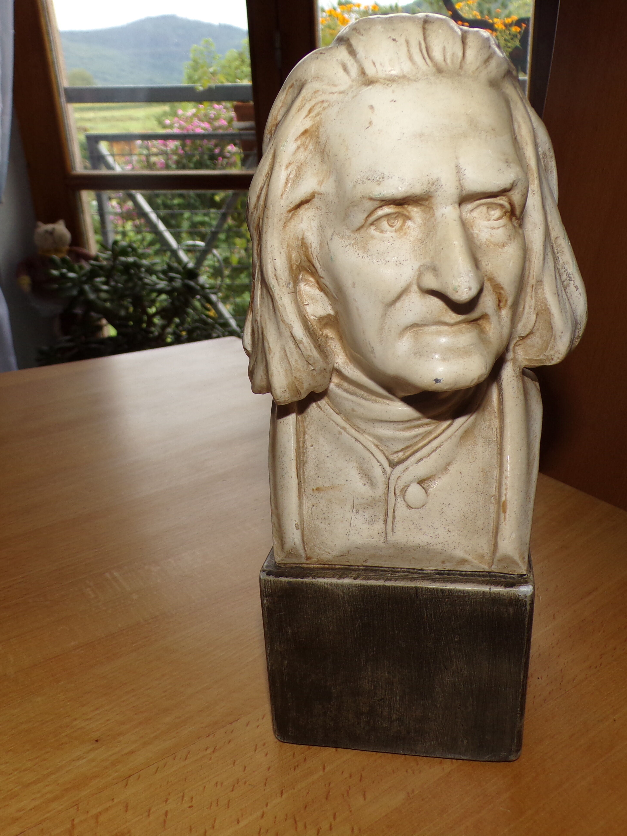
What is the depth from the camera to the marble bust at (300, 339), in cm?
33.2
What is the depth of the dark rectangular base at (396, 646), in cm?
39.3
